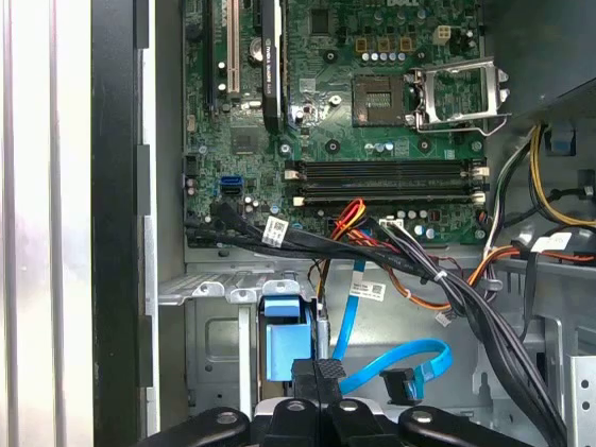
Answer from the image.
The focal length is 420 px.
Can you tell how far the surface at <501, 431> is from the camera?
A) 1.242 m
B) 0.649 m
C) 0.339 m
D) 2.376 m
C)

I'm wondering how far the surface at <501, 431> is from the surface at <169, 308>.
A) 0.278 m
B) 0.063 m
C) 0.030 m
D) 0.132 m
A)

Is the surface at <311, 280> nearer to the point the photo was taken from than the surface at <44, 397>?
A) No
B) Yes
B)

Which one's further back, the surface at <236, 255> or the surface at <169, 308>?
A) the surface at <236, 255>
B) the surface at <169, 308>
A)

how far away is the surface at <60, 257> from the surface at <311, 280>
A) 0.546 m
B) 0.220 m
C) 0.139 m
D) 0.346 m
B)

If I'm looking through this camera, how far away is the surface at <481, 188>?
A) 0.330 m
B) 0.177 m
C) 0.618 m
A)

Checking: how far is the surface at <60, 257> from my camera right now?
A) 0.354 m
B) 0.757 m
A)

